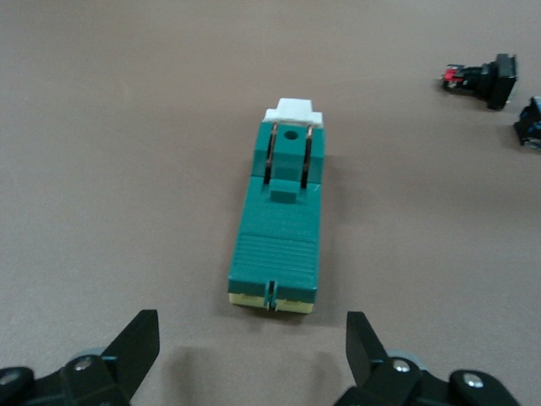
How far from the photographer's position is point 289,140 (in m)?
0.191

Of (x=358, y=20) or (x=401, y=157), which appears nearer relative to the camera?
(x=401, y=157)

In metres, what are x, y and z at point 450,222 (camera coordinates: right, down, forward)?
(0.120, 0.010, 0.220)

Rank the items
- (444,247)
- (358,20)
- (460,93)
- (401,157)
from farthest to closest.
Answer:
(358,20) → (460,93) → (401,157) → (444,247)

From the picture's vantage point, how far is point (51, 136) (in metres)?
0.253

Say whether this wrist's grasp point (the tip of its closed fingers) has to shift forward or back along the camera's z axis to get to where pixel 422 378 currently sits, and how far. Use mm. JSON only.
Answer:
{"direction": "back", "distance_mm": 63}

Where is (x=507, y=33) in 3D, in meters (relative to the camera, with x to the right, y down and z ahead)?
(0.309, -0.229, 0.429)

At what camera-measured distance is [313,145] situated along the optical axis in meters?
0.190

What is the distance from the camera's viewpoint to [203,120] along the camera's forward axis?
0.906 feet

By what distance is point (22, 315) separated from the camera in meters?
0.165

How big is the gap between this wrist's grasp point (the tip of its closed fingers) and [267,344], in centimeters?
1.0

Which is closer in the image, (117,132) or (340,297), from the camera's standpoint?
(340,297)

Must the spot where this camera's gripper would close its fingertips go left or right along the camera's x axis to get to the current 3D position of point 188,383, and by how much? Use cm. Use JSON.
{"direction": "left", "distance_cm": 2.8}

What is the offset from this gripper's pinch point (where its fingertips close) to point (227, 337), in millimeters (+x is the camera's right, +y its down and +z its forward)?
(-12, 4, 0)

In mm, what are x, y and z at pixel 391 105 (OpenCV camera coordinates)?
(112, -95, 307)

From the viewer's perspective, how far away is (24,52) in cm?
33.3

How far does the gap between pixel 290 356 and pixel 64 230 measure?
6.05 inches

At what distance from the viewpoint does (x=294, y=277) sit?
0.510 ft

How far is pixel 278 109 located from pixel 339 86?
5.31 inches

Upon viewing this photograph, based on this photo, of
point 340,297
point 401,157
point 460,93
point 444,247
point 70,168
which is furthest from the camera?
point 460,93

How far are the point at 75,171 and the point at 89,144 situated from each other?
3.0cm

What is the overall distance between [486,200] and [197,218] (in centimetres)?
20.4

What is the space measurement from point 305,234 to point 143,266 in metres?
0.095

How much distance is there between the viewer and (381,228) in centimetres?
21.3

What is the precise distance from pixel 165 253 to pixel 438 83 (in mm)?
318

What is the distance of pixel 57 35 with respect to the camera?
14.22 inches

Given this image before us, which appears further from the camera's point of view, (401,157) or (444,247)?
(401,157)
